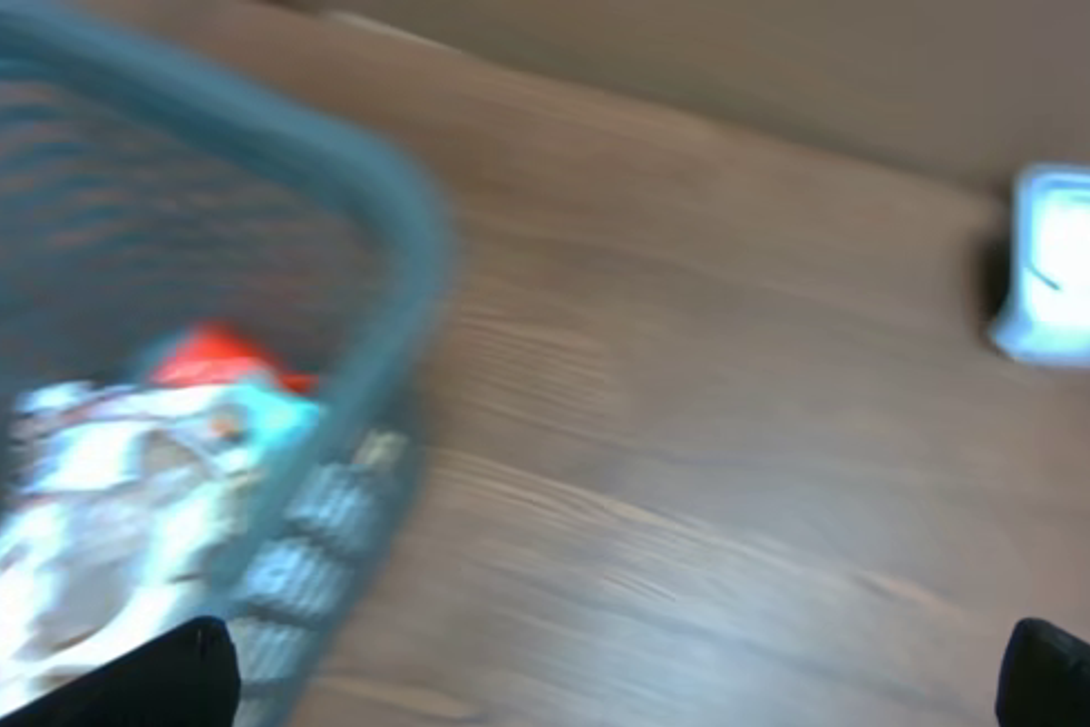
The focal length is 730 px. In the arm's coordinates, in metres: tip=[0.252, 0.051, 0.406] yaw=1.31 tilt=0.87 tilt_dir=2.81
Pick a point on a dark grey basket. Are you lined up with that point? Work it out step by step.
Dark grey basket: pixel (130, 201)
Spot straight below the gripper: (550, 704)
Gap right in the picture ≈ -0.253 m
Gap up in the picture ≈ 0.261 m
Picture right, in the arm's axes = (cos(yaw), sin(yaw)) = (cos(1.31), sin(1.31)) = (0.258, 0.966)
Picture up, in the arm's axes = (-sin(yaw), cos(yaw)) = (-0.966, 0.258)
Move = gap right * picture right + gap up * picture up = -0.253 * (0.258, 0.966) + 0.261 * (-0.966, 0.258) = (-0.317, -0.177) m
Target = tip + move = (0.252, 0.051) + (-0.317, -0.177) = (-0.065, -0.126) m
Length of the move = sqrt((-0.317)^2 + (-0.177)^2) = 0.363 m
Lined up (within 0.02 m)? 0.363 >= 0.02, so no
